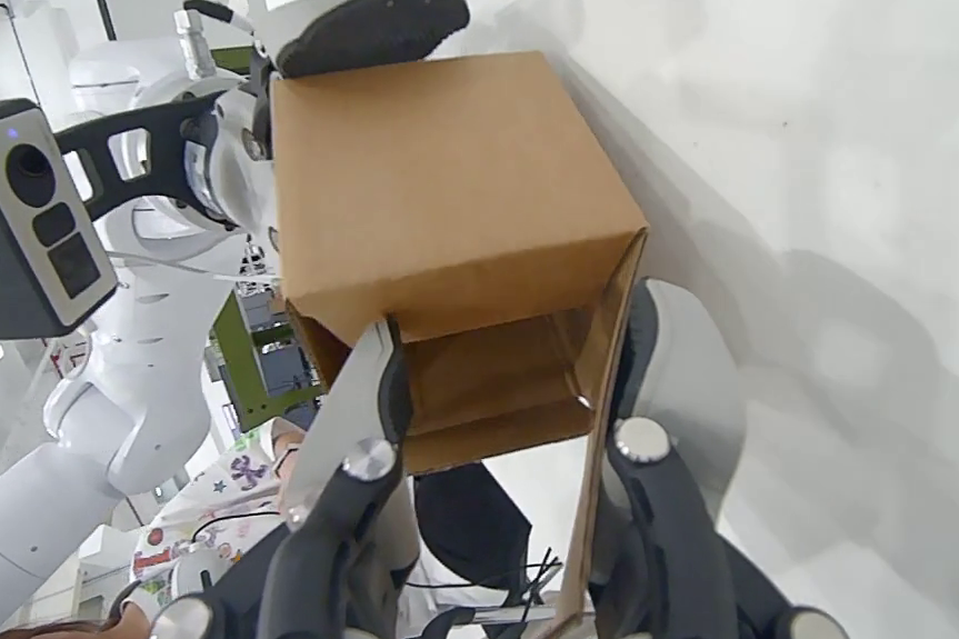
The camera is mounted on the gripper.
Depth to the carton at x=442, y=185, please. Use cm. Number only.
12.4
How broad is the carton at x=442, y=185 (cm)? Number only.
8.1
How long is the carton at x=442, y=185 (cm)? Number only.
11.6
